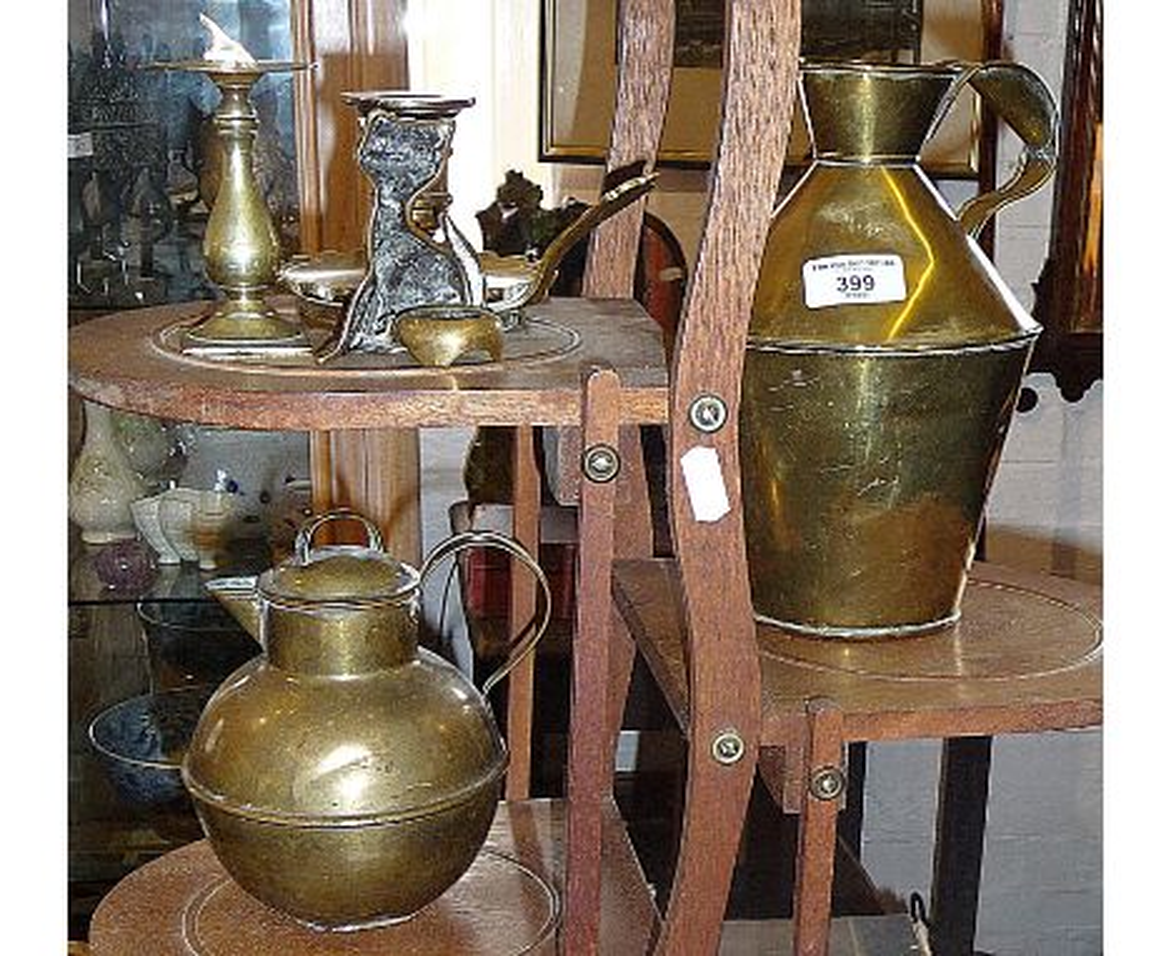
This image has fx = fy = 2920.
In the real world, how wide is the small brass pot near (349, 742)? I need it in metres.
0.18 meters
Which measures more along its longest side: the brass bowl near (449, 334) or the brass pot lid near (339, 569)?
The brass pot lid
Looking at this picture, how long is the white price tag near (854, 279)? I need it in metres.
0.06 meters
